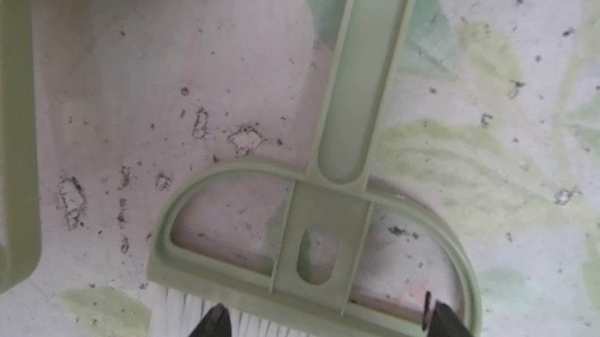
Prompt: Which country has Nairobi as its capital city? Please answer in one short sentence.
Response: Nairobi is the capital city of Kenya.

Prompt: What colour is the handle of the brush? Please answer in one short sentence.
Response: The handle of the brush is light green.

Prompt: Looking at the gripper, is the brush seen at (363, 66) off to its left or its right?
Response: right

Prompt: How far should I advance the hand so its fingertips are level with the brush seen at (363, 66), in centimetres? Digits only.
Response: 4.3

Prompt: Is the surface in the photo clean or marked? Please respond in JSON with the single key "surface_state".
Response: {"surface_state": "marked"}

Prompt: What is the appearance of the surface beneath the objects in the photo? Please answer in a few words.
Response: A pale, worn surface with leaf-like patterns

Prompt: Please tell me how far I should go up or down in the end effector's frame to center on the brush seen at (363, 66). Measure in centimetres. Digits only. Positive means down.
Response: -5.4

